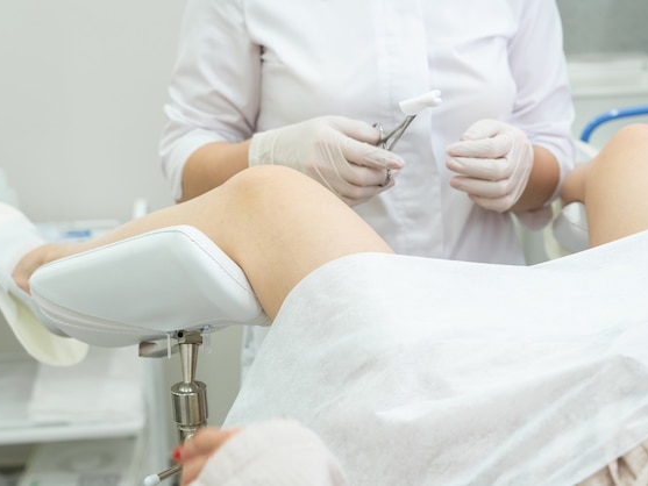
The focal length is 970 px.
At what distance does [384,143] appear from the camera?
1.31m

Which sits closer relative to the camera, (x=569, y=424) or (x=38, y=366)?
(x=569, y=424)

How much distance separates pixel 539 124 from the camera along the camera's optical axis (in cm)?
155

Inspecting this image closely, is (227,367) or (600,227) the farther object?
(227,367)

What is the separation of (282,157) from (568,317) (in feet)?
1.85

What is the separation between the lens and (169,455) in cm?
250

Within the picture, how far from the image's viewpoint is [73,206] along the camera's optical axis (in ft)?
8.28

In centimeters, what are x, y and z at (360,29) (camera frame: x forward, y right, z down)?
(138, 5, -31)

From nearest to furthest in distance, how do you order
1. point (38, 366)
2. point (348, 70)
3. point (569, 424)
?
point (569, 424), point (348, 70), point (38, 366)

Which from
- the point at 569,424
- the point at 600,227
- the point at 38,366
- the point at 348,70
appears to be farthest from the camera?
the point at 38,366

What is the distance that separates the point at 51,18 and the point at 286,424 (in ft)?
6.63

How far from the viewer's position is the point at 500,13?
1.46 m

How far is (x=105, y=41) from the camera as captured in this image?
8.01 ft

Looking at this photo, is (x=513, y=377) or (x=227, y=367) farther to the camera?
(x=227, y=367)

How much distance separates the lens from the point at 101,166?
251cm

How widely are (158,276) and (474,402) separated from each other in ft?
1.26

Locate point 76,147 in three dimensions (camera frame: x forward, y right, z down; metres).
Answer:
(2.49, -0.64, -0.25)

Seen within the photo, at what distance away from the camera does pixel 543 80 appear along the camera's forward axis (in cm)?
154

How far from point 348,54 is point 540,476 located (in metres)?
0.81

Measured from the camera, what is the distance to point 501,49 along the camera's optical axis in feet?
4.82

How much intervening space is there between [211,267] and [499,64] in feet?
2.22

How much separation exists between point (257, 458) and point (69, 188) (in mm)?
2017

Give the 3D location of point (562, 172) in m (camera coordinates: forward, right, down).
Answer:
(1.49, 0.37, -0.11)
